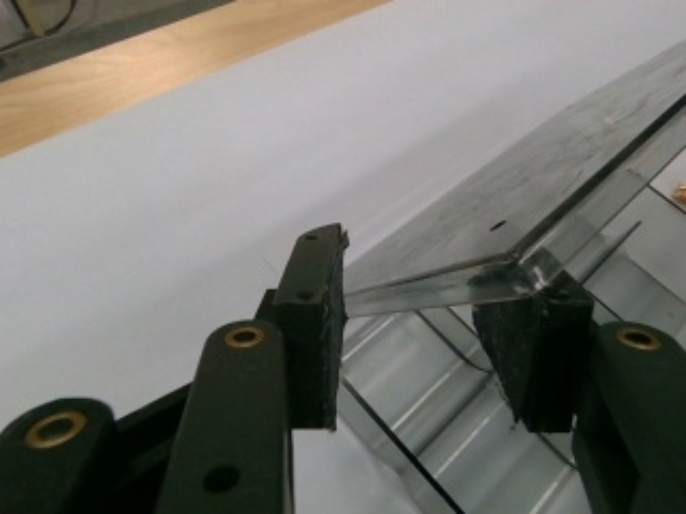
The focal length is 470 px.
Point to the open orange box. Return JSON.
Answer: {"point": null}
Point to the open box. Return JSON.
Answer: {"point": [682, 266]}
